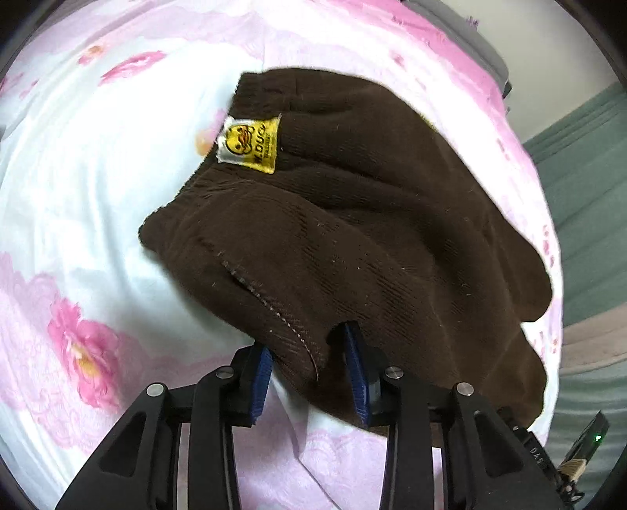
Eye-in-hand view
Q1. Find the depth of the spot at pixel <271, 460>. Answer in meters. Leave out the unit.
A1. 0.131

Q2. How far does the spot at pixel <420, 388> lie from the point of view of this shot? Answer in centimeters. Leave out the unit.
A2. 6.5

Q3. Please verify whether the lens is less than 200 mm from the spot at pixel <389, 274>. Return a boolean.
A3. True

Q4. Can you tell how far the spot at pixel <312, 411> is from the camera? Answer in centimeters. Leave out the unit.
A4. 14.5

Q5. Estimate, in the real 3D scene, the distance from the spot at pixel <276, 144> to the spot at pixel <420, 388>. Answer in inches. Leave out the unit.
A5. 5.7

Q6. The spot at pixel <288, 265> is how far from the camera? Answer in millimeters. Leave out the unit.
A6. 121

